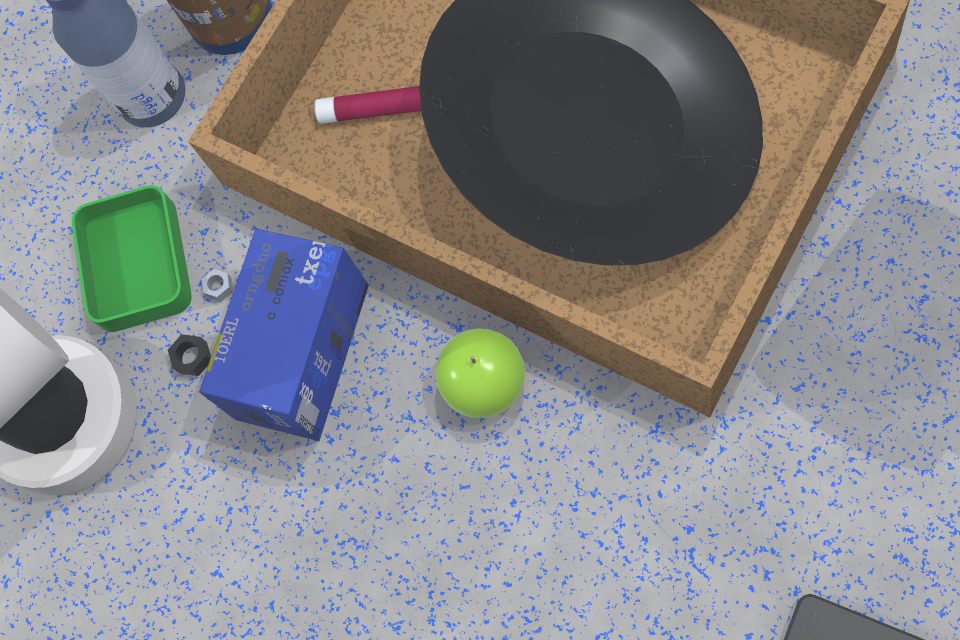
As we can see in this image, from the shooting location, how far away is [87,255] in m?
1.02

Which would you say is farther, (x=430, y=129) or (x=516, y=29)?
(x=516, y=29)

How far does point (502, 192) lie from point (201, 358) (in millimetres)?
246

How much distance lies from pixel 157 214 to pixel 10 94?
0.565 ft

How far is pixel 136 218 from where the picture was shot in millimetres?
1024

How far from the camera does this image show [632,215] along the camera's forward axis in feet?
3.06

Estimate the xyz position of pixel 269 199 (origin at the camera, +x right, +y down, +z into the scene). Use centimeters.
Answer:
(-15.2, -8.7, 99.0)

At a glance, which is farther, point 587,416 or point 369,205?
point 369,205

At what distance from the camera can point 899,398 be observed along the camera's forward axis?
0.90 meters

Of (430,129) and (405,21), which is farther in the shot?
(405,21)

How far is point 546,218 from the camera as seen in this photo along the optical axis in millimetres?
915

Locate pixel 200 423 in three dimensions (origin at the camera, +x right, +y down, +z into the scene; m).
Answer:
(-0.198, 0.073, 0.969)

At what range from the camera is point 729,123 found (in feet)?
3.19

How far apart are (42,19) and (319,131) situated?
261 millimetres

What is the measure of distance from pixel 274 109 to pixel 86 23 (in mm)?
154

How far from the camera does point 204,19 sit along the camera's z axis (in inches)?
39.76

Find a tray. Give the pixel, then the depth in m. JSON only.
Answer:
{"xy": [131, 259], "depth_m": 1.014}

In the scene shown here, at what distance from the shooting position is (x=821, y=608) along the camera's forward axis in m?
0.85
